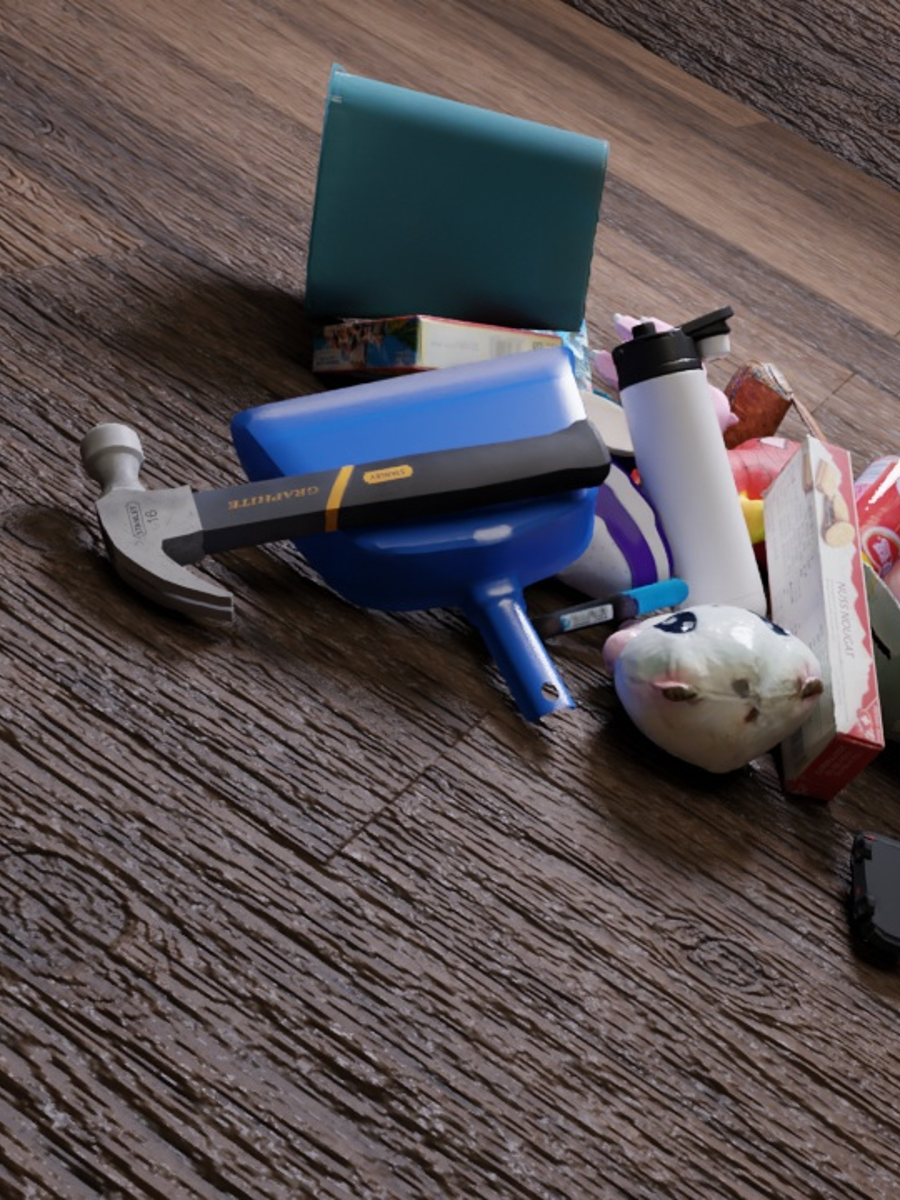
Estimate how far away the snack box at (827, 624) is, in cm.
107.7
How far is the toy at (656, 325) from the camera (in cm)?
142.8
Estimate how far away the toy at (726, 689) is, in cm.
100.5
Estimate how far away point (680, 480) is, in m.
1.079
